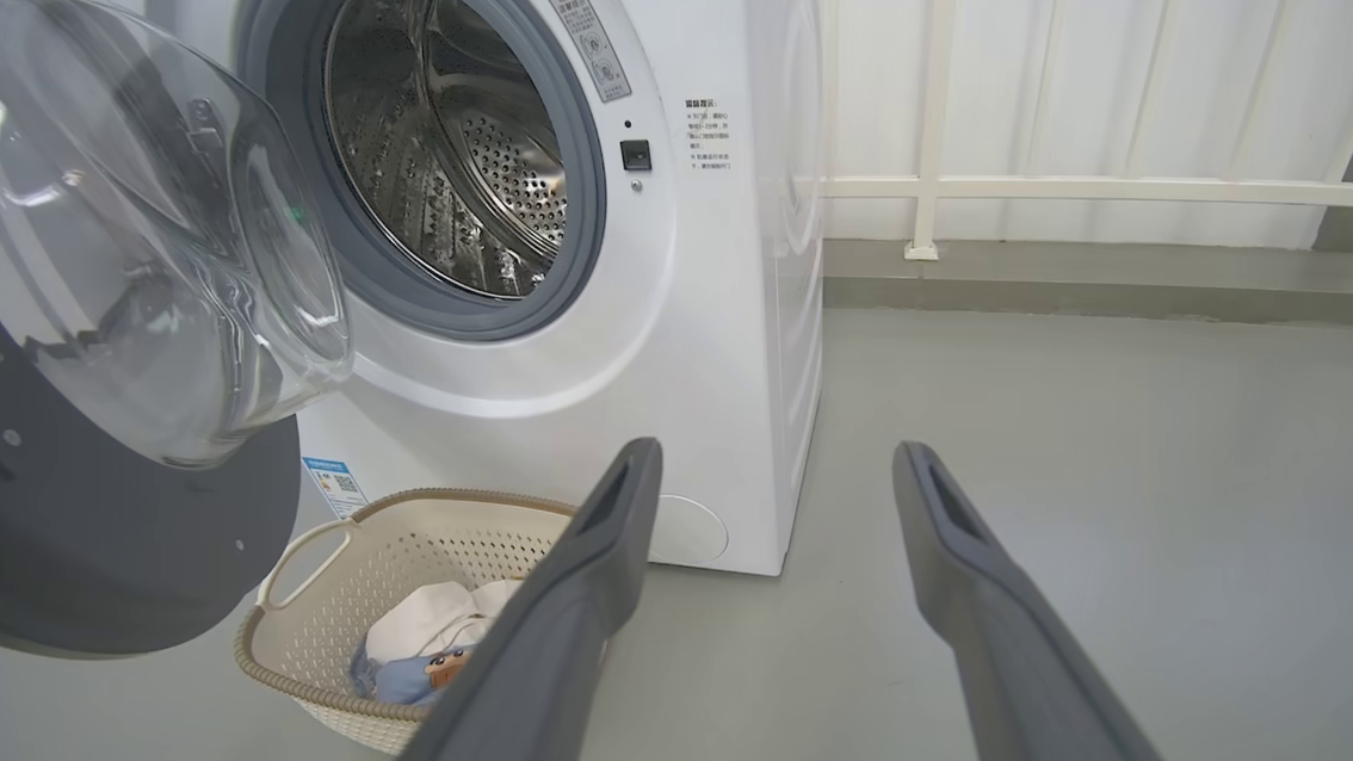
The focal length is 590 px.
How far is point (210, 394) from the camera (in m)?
0.304
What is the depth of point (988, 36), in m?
1.030
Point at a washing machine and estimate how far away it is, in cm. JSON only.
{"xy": [618, 144], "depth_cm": 43.2}
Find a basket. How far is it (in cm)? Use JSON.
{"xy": [432, 536], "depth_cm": 62.5}
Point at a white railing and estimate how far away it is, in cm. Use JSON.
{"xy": [931, 186], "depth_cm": 113.9}
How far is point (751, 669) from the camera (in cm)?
54.3
